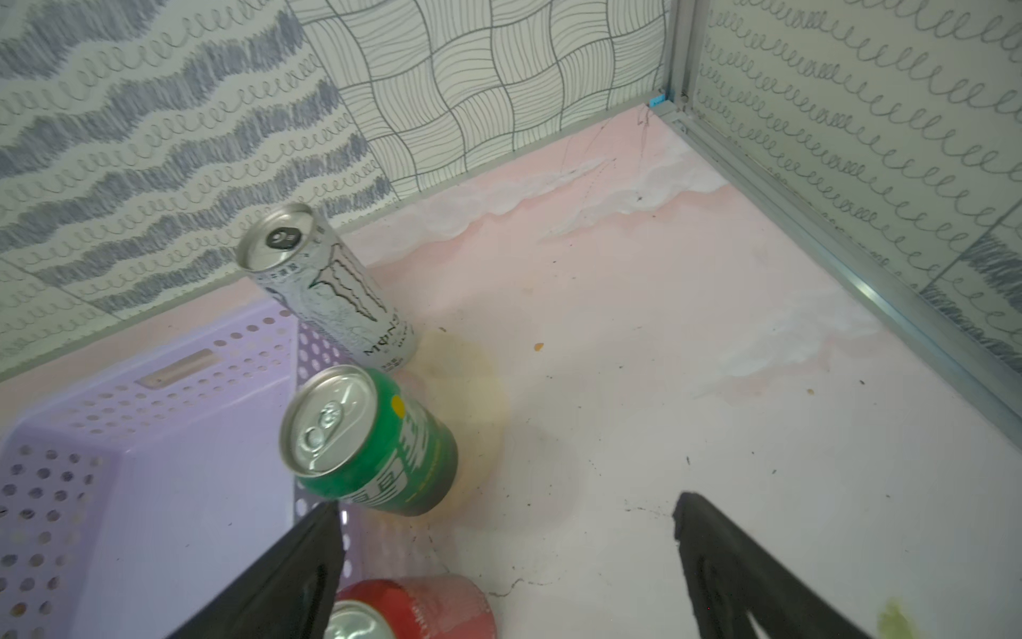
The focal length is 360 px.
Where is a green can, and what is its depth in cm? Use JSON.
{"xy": [367, 449], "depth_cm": 17.4}
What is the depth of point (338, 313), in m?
0.250
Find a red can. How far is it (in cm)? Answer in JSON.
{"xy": [420, 606], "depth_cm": 14.8}
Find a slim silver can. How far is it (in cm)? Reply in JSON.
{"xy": [293, 254], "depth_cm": 21.2}
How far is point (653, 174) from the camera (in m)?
0.379
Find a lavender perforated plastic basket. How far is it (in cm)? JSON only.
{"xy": [150, 493], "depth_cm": 31.8}
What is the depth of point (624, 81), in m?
0.464
